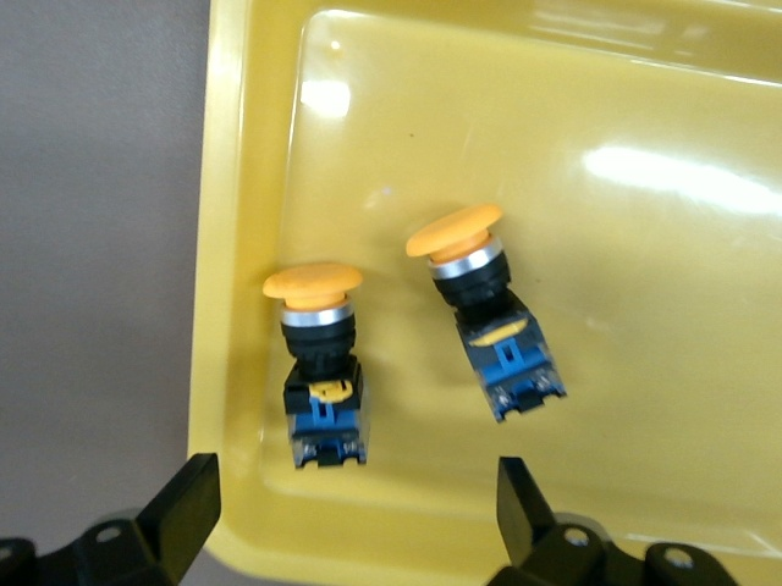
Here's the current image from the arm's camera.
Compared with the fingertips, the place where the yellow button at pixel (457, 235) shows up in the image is higher.
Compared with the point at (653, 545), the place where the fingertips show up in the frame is higher.
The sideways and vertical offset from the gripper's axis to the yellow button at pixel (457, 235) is 1.3 inches to the right and 3.1 inches up.
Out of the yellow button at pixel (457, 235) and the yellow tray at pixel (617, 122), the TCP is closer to the yellow button.
